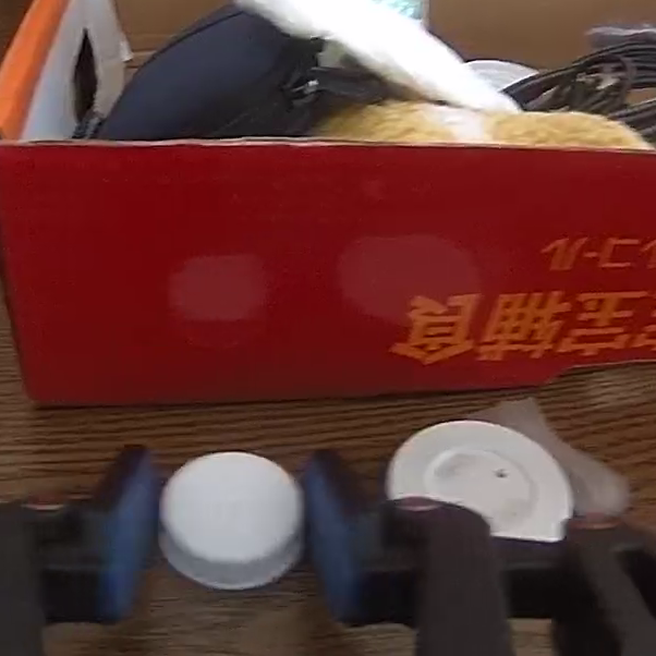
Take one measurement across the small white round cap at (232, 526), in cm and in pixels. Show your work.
Actual size ~ 2.5 cm
Opposite edges: (232, 451), (232, 590)
Size in the image = 590 - 451 = 139 px
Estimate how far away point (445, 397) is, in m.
0.199
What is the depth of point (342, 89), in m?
0.196
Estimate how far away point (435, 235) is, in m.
0.166
